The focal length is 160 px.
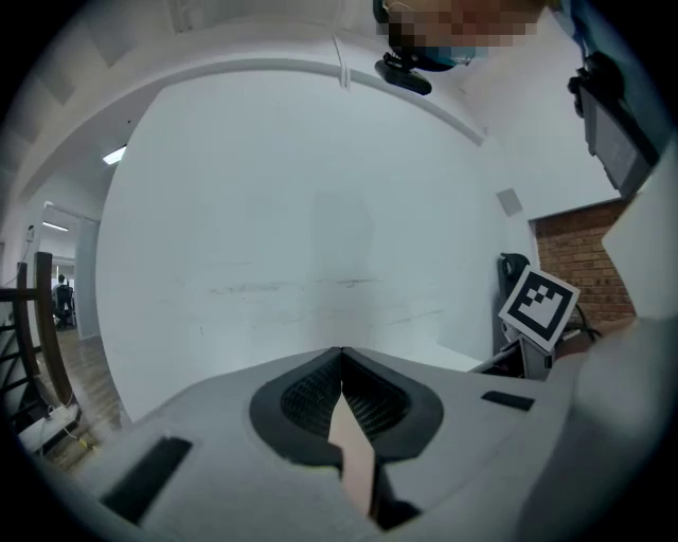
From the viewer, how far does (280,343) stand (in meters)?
0.413

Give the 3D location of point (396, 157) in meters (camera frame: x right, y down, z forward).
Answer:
(0.251, -0.489, 0.588)

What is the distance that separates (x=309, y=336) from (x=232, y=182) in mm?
523

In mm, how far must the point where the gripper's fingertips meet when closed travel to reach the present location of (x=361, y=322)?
399

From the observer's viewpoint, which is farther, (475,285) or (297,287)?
(475,285)

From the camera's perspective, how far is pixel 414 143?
0.637 meters

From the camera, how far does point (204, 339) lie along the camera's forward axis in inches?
13.89

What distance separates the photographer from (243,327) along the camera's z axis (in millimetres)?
389

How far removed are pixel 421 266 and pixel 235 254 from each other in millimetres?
627

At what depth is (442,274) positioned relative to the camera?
0.608 meters

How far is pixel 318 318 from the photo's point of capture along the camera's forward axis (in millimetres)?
450

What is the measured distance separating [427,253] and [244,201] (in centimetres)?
67.1

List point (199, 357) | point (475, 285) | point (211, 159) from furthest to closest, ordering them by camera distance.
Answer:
point (475, 285) → point (211, 159) → point (199, 357)

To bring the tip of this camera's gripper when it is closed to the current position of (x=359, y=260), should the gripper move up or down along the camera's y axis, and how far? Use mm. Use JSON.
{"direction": "up", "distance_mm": 81}

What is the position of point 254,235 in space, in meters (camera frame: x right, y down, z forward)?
(-0.237, -0.096, 0.416)

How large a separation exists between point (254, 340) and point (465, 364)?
0.689m

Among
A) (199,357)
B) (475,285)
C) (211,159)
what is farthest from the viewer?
(475,285)

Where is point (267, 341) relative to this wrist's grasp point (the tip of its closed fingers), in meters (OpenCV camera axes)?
(-0.207, 0.148, 0.294)

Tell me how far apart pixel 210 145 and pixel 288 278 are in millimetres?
554

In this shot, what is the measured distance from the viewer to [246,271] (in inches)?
15.89

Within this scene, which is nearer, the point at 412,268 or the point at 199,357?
the point at 199,357

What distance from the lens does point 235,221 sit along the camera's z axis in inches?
15.85

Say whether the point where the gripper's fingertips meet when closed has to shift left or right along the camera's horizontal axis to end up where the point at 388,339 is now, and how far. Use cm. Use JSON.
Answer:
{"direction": "right", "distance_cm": 16.2}

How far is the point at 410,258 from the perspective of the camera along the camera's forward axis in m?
0.559

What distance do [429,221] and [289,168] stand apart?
57.5cm

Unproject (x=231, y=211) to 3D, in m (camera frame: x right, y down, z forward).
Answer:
(-0.313, -0.171, 0.400)

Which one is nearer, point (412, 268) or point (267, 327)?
point (267, 327)
